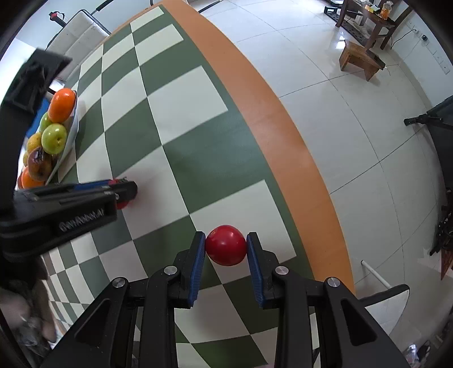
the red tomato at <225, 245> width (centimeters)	3.2
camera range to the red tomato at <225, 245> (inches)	4.7
